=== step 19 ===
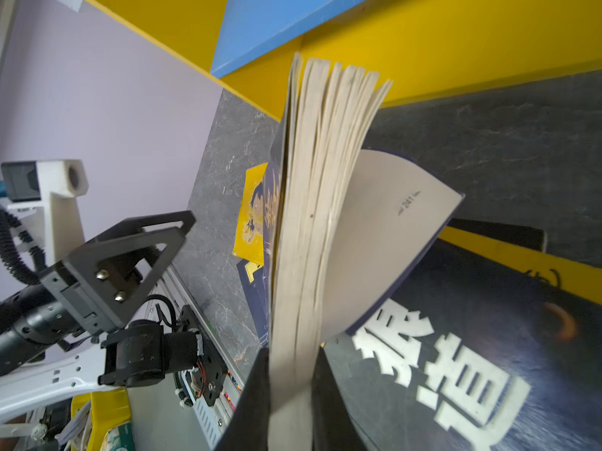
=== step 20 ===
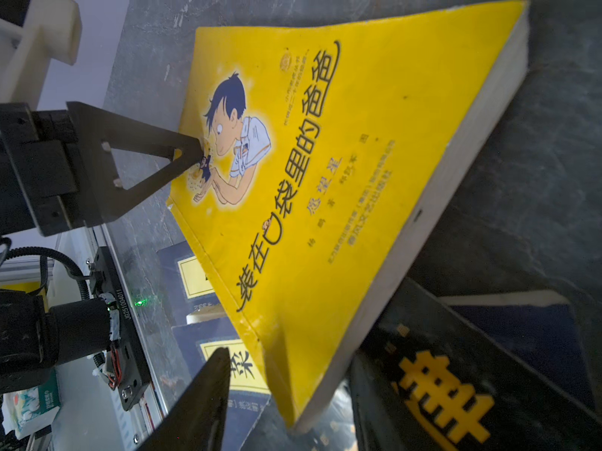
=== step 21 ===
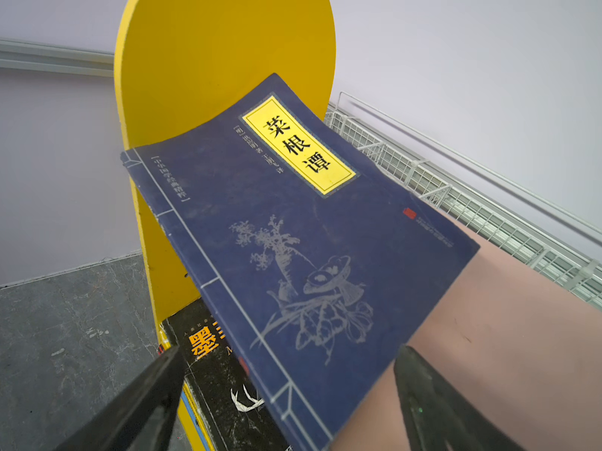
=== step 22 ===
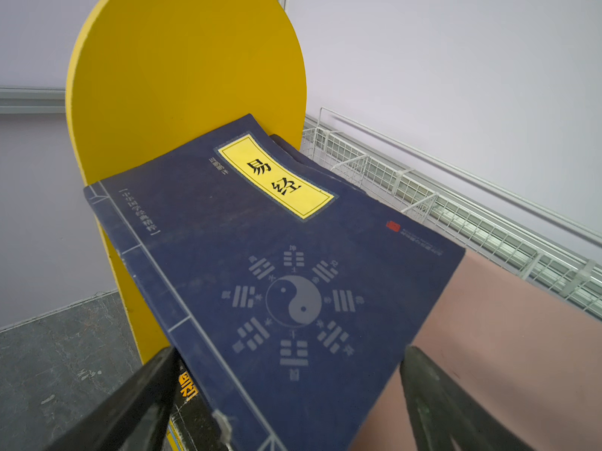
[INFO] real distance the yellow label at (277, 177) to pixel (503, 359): 16 centimetres.
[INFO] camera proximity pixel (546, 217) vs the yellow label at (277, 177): The yellow label at (277, 177).
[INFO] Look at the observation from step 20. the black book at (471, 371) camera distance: 8 centimetres.
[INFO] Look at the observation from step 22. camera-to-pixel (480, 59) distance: 28 centimetres.
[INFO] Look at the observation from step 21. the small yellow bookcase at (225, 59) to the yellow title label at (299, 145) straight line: 8 centimetres.
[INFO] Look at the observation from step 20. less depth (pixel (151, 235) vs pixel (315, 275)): Pixel (315, 275).
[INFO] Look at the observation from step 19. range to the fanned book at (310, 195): 7 centimetres.
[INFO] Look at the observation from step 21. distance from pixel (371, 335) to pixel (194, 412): 25 centimetres.
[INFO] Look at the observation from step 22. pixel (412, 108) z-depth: 35 centimetres.
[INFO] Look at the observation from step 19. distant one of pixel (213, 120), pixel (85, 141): Pixel (213, 120).
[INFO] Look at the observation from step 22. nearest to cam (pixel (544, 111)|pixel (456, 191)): Pixel (544, 111).
